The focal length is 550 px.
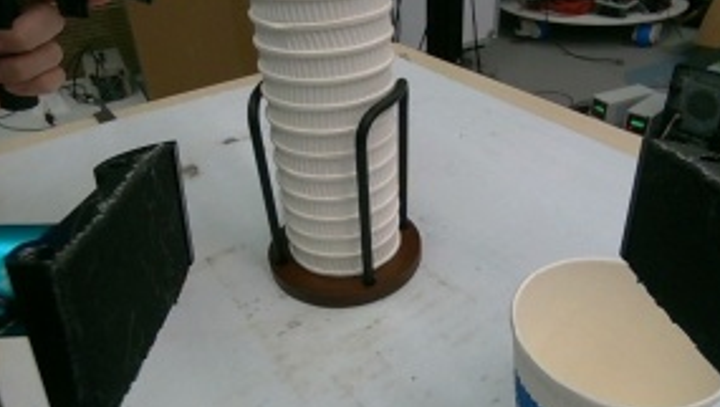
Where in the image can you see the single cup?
(602,390)

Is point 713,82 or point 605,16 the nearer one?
point 713,82

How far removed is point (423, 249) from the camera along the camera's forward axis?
39.0 cm

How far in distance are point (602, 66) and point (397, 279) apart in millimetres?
2553

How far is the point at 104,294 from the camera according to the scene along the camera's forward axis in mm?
75

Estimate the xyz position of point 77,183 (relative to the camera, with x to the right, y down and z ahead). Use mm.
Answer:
(-261, -19, 506)

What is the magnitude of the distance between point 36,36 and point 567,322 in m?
0.34

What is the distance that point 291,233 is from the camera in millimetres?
354

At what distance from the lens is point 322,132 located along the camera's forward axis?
0.30 meters

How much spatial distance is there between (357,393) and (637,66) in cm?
267.7

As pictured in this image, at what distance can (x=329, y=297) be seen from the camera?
1.121 feet

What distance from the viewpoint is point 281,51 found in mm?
280

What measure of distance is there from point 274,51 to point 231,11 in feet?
5.79

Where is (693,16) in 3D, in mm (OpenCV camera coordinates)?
(1808, -1014, 2935)

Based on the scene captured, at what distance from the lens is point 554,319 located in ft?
0.77

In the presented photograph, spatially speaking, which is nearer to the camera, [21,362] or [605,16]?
[21,362]

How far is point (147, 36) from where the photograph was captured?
1855 mm

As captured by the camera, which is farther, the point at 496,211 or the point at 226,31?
the point at 226,31
